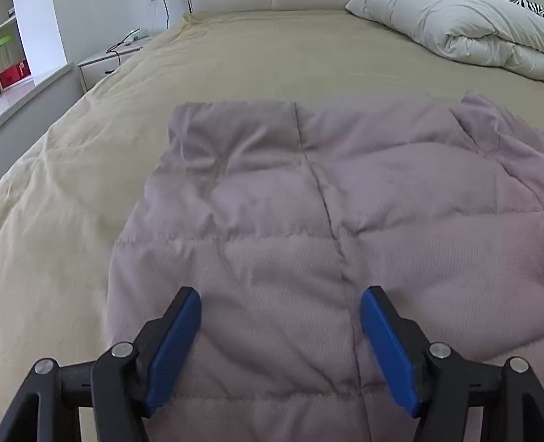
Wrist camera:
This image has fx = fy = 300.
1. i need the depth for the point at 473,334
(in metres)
Depth: 0.099m.
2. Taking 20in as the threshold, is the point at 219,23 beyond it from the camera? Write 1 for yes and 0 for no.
1
